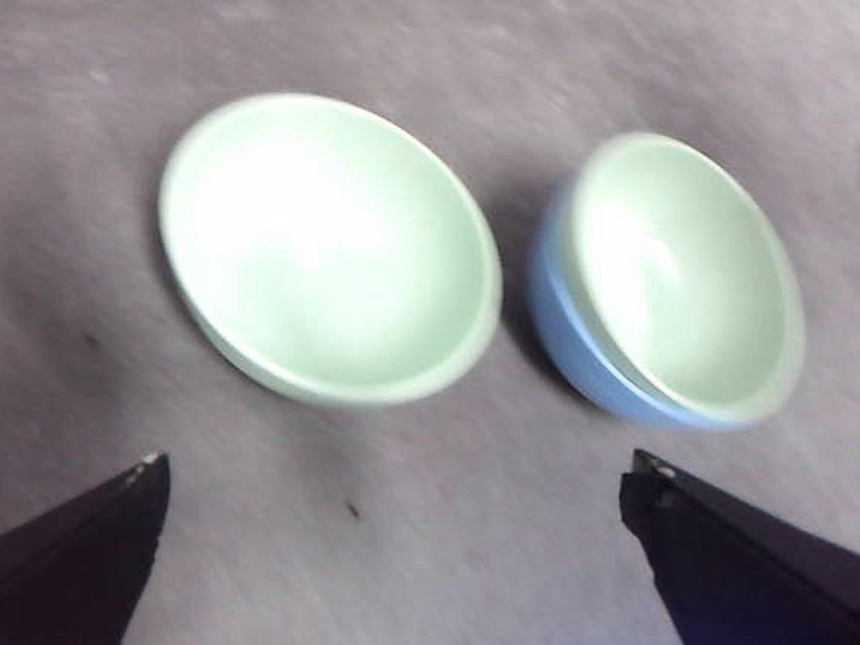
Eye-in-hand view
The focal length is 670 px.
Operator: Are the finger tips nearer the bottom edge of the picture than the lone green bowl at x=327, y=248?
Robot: Yes
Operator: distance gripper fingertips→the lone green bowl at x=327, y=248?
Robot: About 21 cm
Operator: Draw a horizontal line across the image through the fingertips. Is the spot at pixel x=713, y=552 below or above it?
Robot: Below
